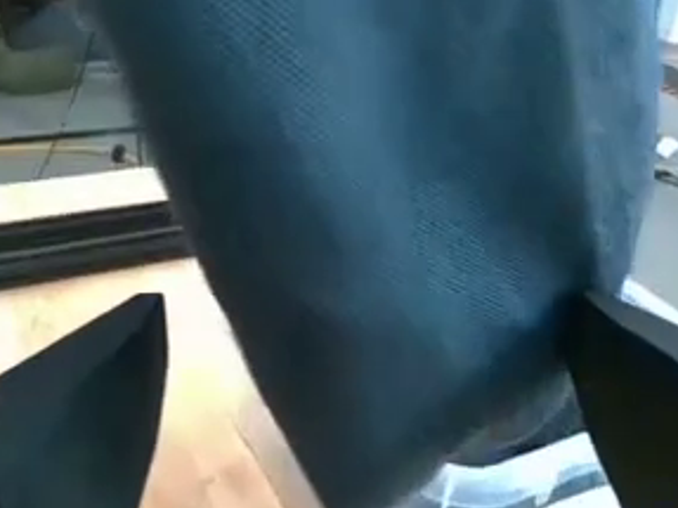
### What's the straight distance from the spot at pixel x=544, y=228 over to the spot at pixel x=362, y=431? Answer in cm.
Roughly 3.6 cm in a straight line.

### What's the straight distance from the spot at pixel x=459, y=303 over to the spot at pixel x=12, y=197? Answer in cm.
Roughly 70.1 cm in a straight line.

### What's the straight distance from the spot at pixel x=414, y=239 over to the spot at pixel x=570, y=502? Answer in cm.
Roughly 21.4 cm in a straight line.

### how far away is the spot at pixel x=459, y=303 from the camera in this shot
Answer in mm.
It's 102 mm away.

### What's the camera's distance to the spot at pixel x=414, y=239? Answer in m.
0.096 m.

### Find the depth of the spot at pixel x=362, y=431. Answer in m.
Estimated at 0.100 m.

